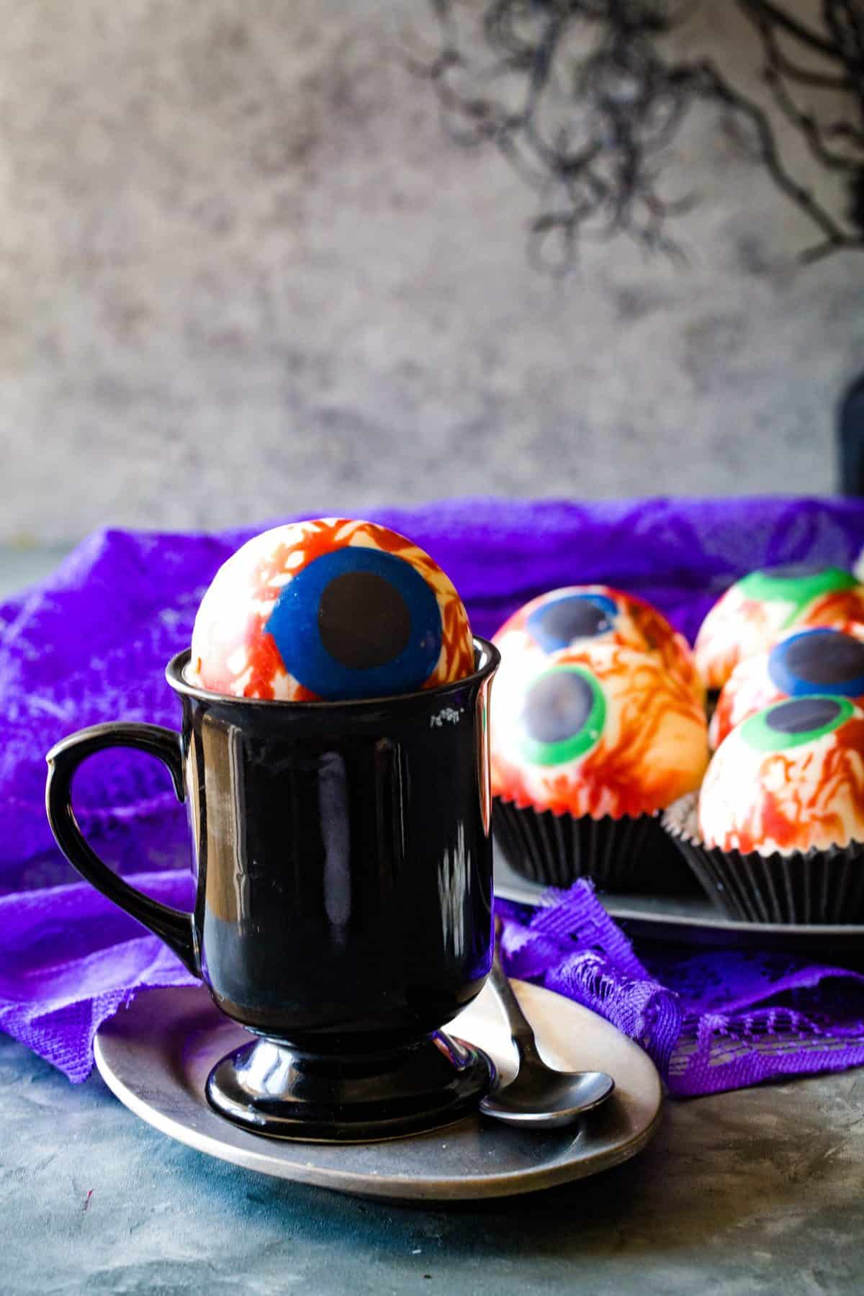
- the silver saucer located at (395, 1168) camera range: 0.51m
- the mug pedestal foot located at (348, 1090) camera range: 0.54m
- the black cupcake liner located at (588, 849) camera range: 0.72m
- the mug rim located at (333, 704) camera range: 0.51m
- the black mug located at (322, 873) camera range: 0.52m
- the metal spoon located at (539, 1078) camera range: 0.54m
